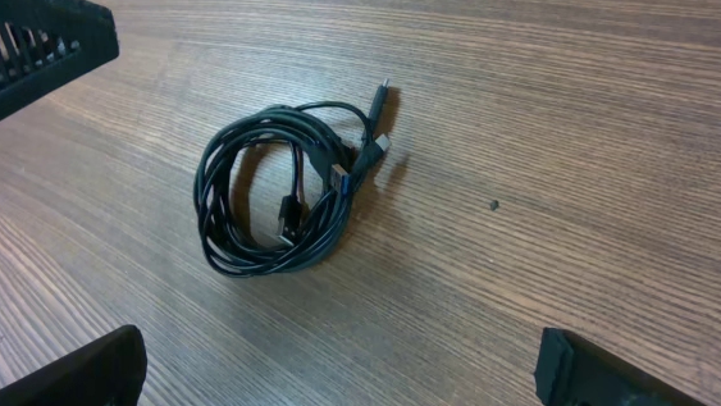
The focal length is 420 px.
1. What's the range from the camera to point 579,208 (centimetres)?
Around 19.9 cm
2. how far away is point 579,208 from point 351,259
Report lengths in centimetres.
Around 12.0 cm
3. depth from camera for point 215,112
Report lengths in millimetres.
Around 319 mm
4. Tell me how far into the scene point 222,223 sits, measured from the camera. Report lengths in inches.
Around 10.6 in
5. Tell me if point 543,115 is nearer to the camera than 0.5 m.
Yes
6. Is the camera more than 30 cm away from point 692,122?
No
